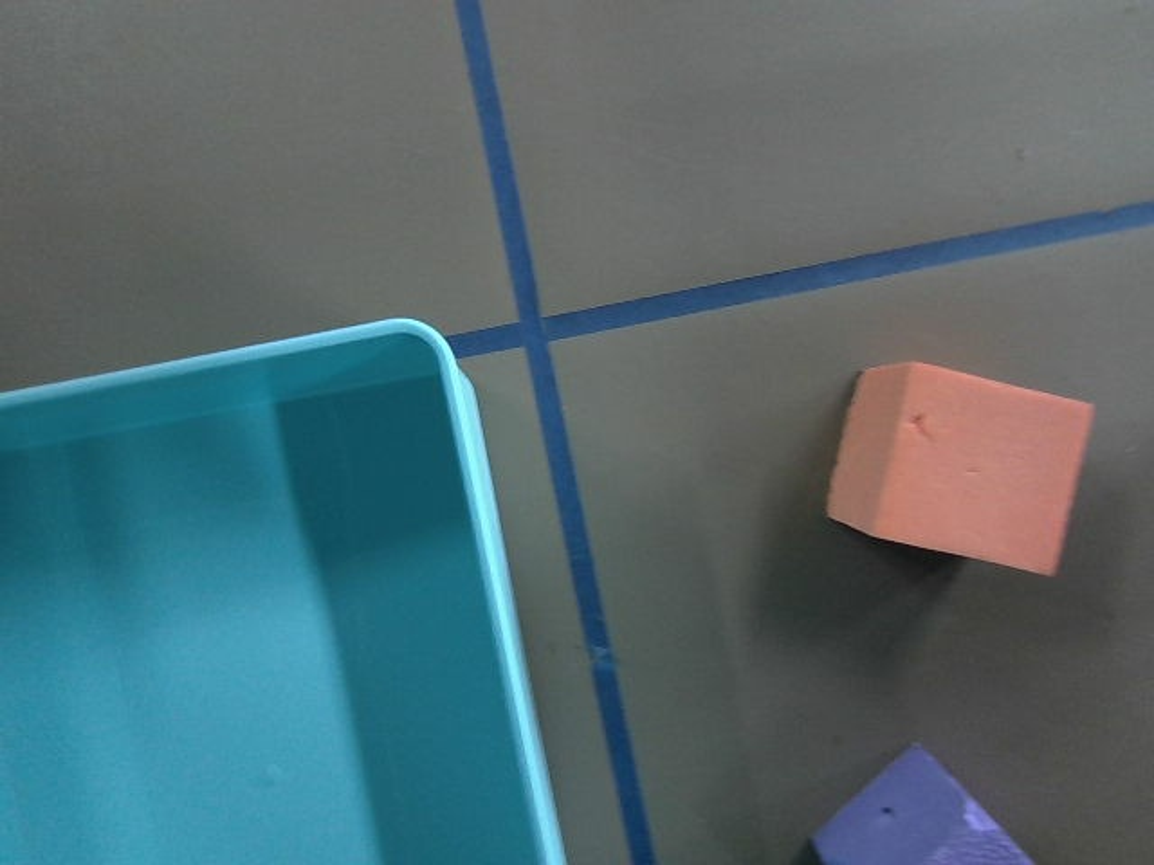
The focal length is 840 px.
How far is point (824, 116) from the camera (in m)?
0.33
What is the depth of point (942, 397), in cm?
28.0
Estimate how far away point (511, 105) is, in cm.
33.2
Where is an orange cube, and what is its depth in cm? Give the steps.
Position in the image: (960, 464)
Endpoints: (842, 436), (1074, 491)
Size in pixels = √((1074 − 842)² + (491 − 436)²) = 238 px
Actual size ≈ 8.2 cm
Distance = focal length × actual size ÷ size in pixels = 840 × 8.2 ÷ 238 = 28.9 cm
